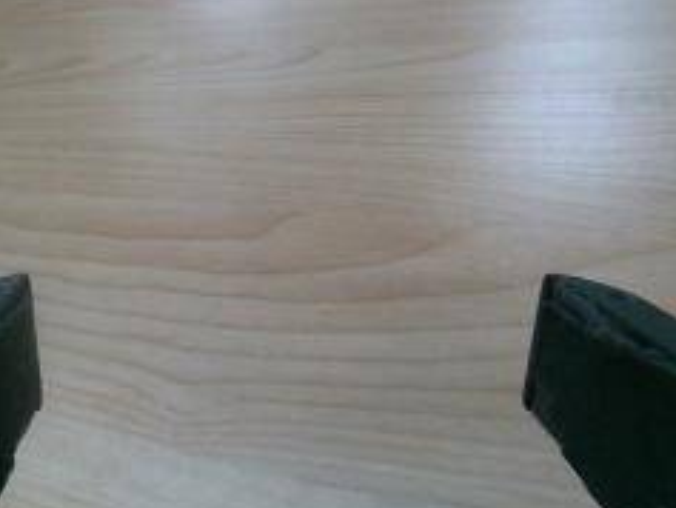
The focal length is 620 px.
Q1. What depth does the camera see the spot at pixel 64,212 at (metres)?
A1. 0.214 metres

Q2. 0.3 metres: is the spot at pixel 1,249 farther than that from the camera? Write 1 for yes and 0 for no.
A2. 0

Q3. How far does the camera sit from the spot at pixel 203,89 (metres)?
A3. 0.257 metres

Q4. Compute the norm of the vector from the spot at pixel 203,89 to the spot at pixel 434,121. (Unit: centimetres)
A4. 9.8 centimetres

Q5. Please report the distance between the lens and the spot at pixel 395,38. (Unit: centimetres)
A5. 26.3 centimetres

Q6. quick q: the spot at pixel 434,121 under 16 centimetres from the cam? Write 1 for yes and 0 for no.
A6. 0

